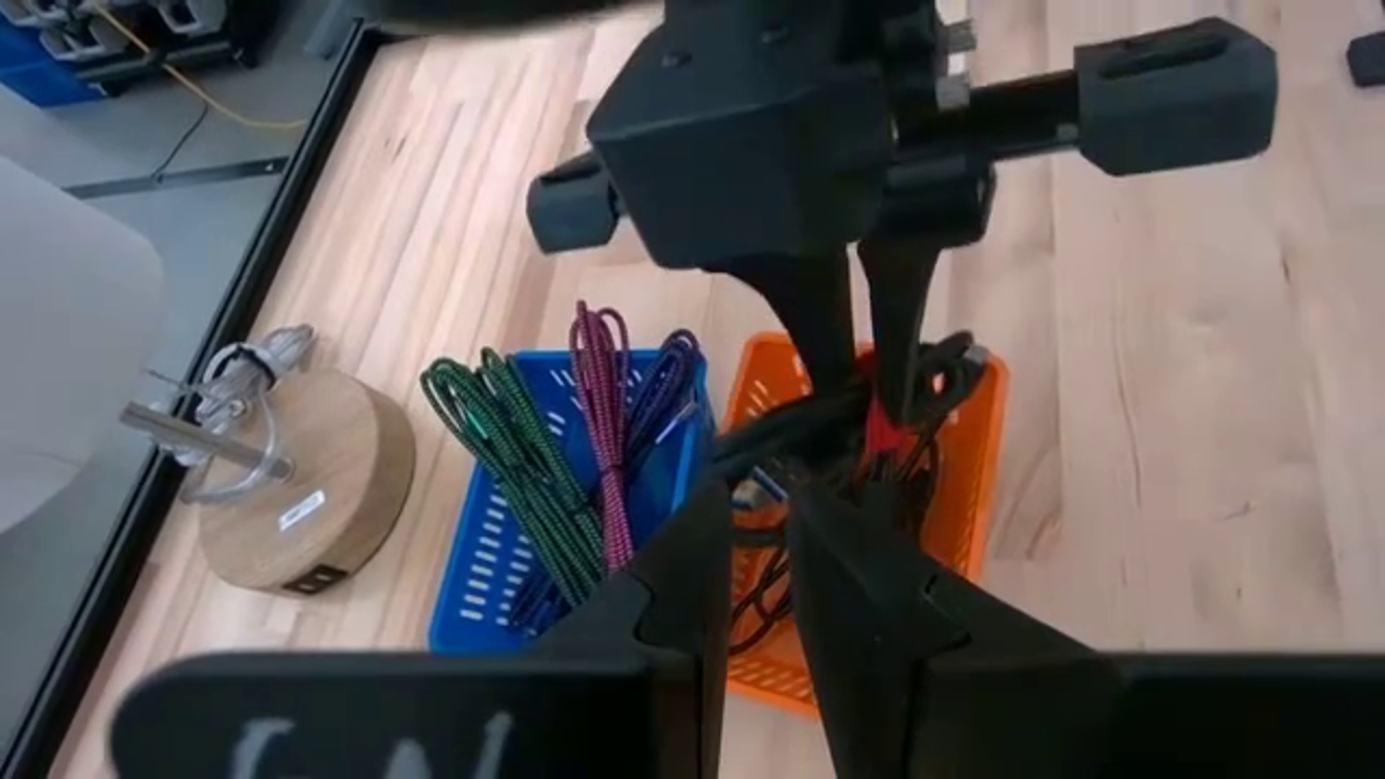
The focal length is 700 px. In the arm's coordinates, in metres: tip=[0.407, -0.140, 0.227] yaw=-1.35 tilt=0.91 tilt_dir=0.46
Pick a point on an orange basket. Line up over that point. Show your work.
Orange basket: at (782, 667)
Going straight down, the gripper lands at: (882, 698)
Error right in the picture ≈ -0.041 m
Error up in the picture ≈ 0.013 m
Picture right, in the arm's axes = (cos(yaw), sin(yaw)) = (cos(-1.35), sin(-1.35)) = (0.219, -0.976)
Picture up, in the arm's axes = (-sin(yaw), cos(yaw)) = (0.976, 0.219)
Move = error right × picture right + error up × picture up = -0.041 × (0.219, -0.976) + 0.013 × (0.976, 0.219) = (0.004, 0.043) m
New position = tip + move = (0.407, -0.140) + (0.004, 0.043) = (0.411, -0.097) m
Distance to move = √(0.004² + 0.043²) = 0.043 m
Lined up already (within 0.02 m)? 0.043 ≥ 0.02, so no
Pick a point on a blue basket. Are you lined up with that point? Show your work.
Blue basket: at (492, 561)
Going straight down, the gripper lands at: (882, 698)
Error right in the picture ≈ -0.179 m
Error up in the picture ≈ 0.067 m
Picture right, in the arm's axes = (cos(yaw), sin(yaw)) = (cos(-1.35), sin(-1.35)) = (0.219, -0.976)
Picture up, in the arm's axes = (-sin(yaw), cos(yaw)) = (0.976, 0.219)
Move = error right × picture right + error up × picture up = -0.179 × (0.219, -0.976) + 0.067 × (0.976, 0.219) = (0.026, 0.189) m
New position = tip + move = (0.407, -0.140) + (0.026, 0.189) = (0.433, 0.049) m
Distance to move = √(0.026² + 0.189²) = 0.191 m
Lined up (within 0.02 m)? 0.191 ≥ 0.02, so no
